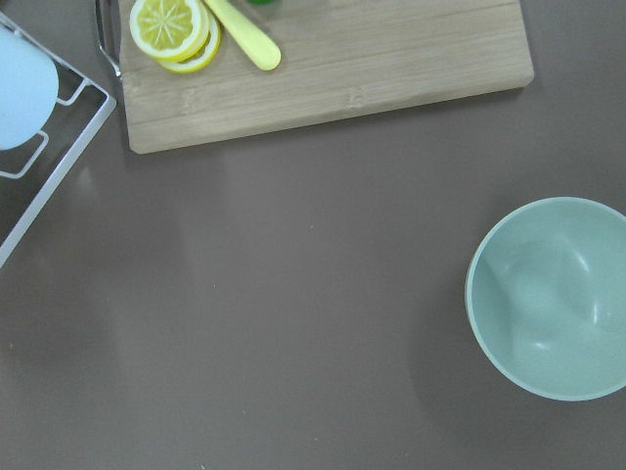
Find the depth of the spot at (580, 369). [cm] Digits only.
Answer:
33.2
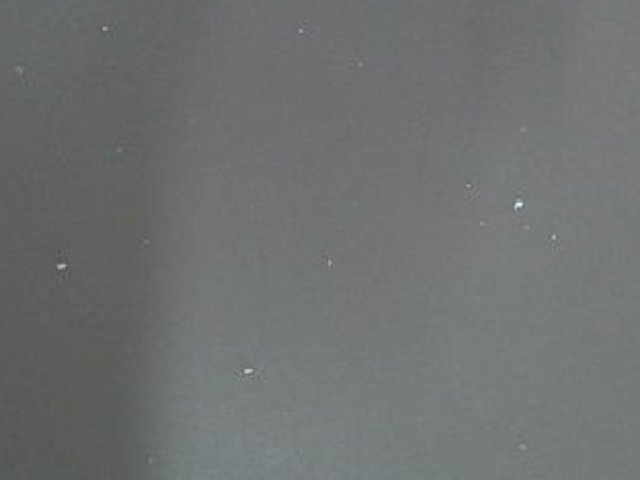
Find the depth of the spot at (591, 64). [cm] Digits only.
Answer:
34.6
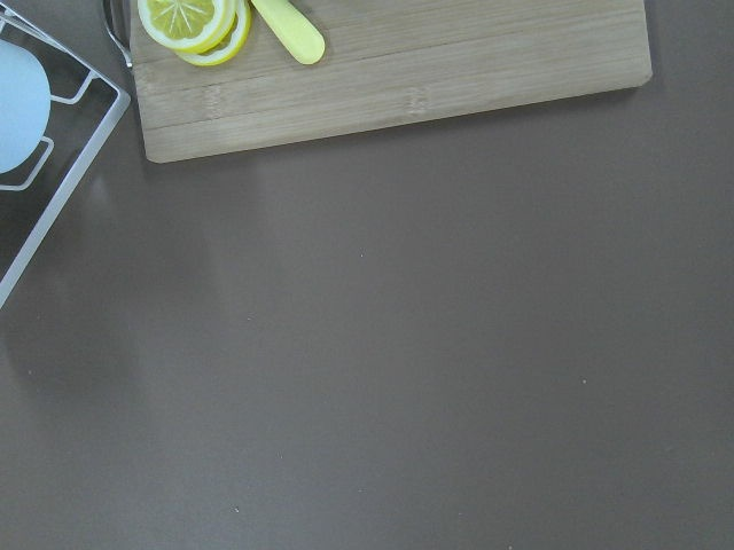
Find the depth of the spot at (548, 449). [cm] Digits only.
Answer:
35.8
